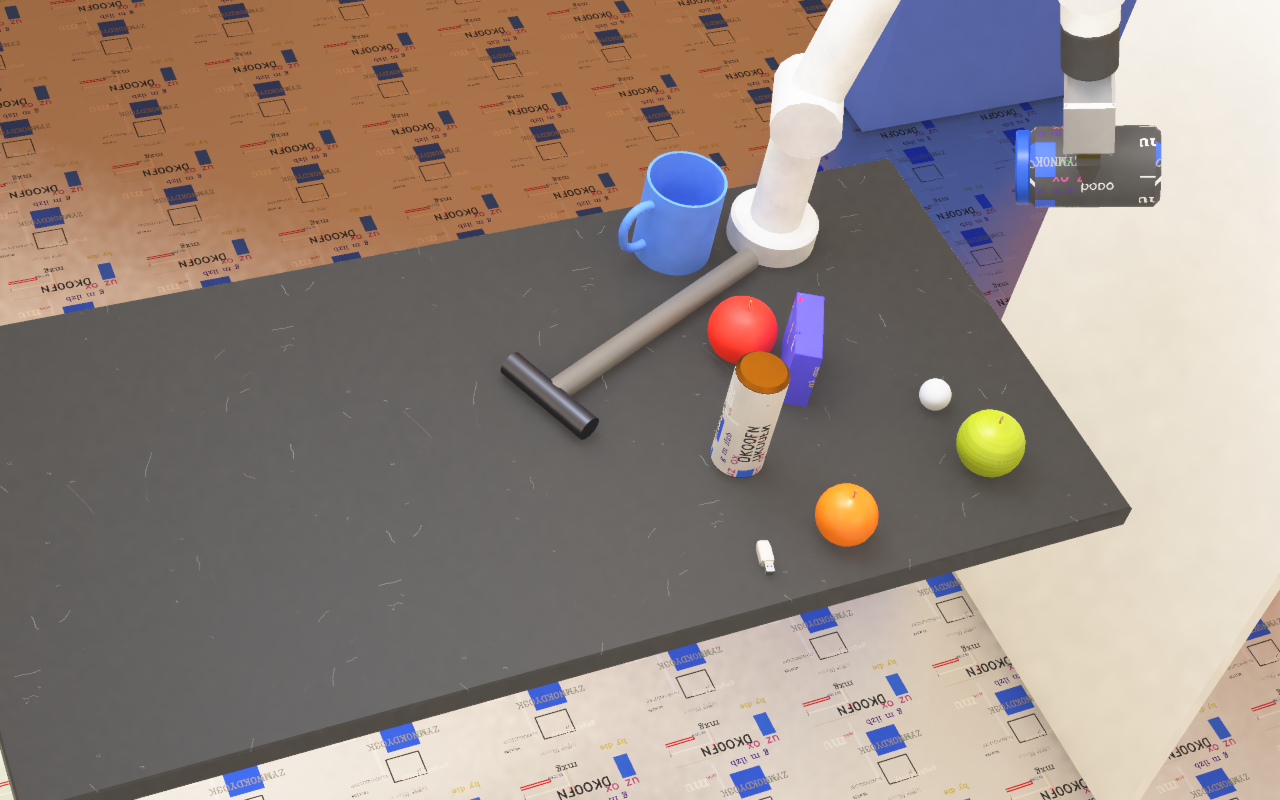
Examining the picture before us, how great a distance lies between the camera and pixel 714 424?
207.4 cm

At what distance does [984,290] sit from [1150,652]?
0.949 m

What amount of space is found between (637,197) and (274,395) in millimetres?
1500

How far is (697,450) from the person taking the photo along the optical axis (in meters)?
2.048

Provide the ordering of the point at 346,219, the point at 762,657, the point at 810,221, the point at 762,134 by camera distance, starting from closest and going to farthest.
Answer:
the point at 810,221 → the point at 762,657 → the point at 346,219 → the point at 762,134

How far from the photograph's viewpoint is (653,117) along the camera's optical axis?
11.702 feet

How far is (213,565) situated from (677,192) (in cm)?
66.5

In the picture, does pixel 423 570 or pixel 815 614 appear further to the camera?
pixel 815 614

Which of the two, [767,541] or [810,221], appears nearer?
[767,541]

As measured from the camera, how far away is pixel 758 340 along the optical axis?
2.090m

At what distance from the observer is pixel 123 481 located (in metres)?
1.912

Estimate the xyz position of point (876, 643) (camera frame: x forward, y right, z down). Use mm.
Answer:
(2911, 330, 340)

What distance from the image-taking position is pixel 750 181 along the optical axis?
137.77 inches

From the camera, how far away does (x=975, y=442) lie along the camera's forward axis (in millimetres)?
2047

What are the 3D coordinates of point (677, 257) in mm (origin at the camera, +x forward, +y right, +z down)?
(2183, 39, -149)

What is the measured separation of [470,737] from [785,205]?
0.906 metres

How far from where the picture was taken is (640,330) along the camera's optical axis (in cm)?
210.7

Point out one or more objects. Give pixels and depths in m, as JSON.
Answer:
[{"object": "jar", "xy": [1111, 182], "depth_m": 2.100}, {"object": "can", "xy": [750, 414], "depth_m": 1.958}]
